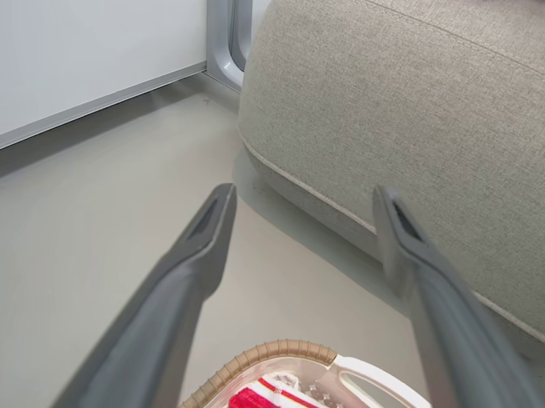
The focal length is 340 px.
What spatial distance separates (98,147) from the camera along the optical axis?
1.825ft

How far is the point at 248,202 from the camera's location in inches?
20.95

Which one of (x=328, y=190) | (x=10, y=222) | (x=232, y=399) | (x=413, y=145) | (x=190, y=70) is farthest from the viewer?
(x=190, y=70)

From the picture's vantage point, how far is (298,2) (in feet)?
1.046

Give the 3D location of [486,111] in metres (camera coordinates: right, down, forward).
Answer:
(0.172, -0.074, 0.256)

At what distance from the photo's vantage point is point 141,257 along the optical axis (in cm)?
44.6

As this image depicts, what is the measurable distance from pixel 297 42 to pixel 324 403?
0.320 m

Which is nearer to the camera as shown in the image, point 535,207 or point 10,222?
point 535,207

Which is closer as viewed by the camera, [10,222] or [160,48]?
[10,222]

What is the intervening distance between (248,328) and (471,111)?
12.84 inches

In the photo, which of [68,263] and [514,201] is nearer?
[514,201]

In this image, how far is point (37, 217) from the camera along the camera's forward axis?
1.506 feet

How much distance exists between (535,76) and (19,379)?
532 millimetres

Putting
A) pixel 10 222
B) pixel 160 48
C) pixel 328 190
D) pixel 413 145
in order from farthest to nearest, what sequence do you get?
pixel 160 48
pixel 10 222
pixel 328 190
pixel 413 145

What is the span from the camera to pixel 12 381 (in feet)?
1.119

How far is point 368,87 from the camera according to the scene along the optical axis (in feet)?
0.977

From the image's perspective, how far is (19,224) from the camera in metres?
0.447

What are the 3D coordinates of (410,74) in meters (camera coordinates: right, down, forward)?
(0.118, -0.111, 0.277)

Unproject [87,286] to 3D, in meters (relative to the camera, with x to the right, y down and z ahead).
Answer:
(-0.214, 0.096, 0.412)

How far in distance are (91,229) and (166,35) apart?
0.323 m

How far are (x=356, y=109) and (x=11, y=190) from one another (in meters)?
0.473

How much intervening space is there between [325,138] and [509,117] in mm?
166

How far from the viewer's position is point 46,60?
0.422 metres
